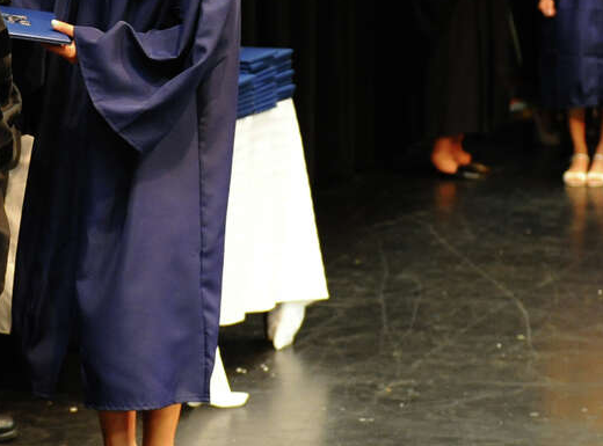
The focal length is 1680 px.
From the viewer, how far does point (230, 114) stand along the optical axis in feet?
10.5

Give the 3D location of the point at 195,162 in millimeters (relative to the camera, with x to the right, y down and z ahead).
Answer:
(-200, -114, 3166)

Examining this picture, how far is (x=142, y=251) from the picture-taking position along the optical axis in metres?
3.09

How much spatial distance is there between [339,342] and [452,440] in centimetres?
96

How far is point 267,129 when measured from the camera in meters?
4.63

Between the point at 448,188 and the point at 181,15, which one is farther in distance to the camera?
the point at 448,188

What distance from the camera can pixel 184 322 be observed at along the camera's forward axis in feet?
10.4

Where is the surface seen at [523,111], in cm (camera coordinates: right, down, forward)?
(121, -61, 932)

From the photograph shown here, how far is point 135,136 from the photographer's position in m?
3.04

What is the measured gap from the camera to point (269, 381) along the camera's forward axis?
451cm

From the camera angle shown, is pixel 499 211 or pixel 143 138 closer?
pixel 143 138

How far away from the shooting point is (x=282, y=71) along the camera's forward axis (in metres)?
4.66

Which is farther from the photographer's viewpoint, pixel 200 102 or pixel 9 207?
pixel 9 207

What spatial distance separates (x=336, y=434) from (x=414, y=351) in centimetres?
80

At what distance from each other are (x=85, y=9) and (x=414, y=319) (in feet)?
7.32

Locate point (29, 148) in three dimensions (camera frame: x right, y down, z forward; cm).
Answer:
(-70, -19, 431)

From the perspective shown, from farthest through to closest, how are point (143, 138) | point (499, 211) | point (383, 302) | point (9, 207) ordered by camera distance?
point (499, 211), point (383, 302), point (9, 207), point (143, 138)

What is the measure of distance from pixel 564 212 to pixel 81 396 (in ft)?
9.91

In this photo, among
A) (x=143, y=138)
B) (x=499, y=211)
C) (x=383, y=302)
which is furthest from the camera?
(x=499, y=211)

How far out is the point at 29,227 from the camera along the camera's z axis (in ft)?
10.6

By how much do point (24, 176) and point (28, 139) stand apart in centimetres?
20

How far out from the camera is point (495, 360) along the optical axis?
4684mm

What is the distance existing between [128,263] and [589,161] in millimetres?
5398
